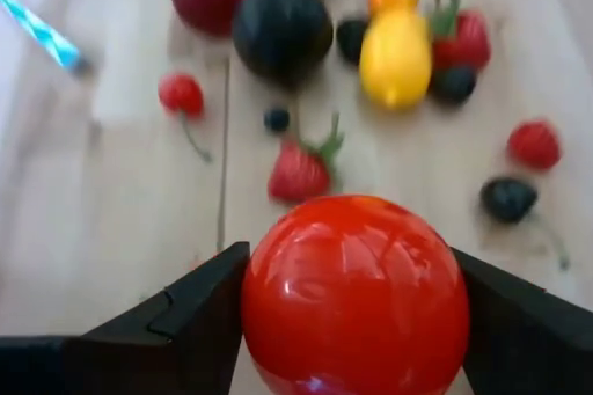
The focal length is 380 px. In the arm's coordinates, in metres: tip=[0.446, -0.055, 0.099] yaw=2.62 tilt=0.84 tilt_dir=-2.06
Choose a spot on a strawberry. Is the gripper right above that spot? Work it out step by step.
Strawberry: pixel (301, 177)
Where the gripper would land: (343, 260)
Gap right in the picture ~ -0.016 m
Gap up in the picture ~ 0.059 m
Picture right, in the arm's axes = (cos(yaw), sin(yaw)) = (cos(2.62), sin(2.62)) = (-0.867, 0.498)
Picture up, in the arm's axes = (-sin(yaw), cos(yaw)) = (-0.498, -0.867)
Move = gap right * picture right + gap up * picture up = -0.016 * (-0.867, 0.498) + 0.059 * (-0.498, -0.867) = (-0.016, -0.059) m
New position = tip + move = (0.446, -0.055) + (-0.016, -0.059) = (0.430, -0.114) m
Distance to move = sqrt((-0.016)**2 + (-0.059)**2) = 0.061 m
Lined up (within 0.02 m)? 0.061 >= 0.02, so no
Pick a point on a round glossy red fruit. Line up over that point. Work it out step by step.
Round glossy red fruit: pixel (356, 297)
Where the gripper would land: (343, 260)
Gap right in the picture ~ 0.001 m
Gap up in the picture ~ -0.019 m
Picture right, in the arm's axes = (cos(yaw), sin(yaw)) = (cos(2.62), sin(2.62)) = (-0.867, 0.498)
Picture up, in the arm's axes = (-sin(yaw), cos(yaw)) = (-0.498, -0.867)
Move = gap right * picture right + gap up * picture up = 0.001 * (-0.867, 0.498) + (-0.019) * (-0.498, -0.867) = (0.009, 0.017) m
New position = tip + move = (0.446, -0.055) + (0.009, 0.017) = (0.455, -0.038) m
Distance to move = sqrt(0.009**2 + 0.017**2) = 0.019 m
Lined up before the move (within 0.02 m)? 0.019 < 0.02, so yes
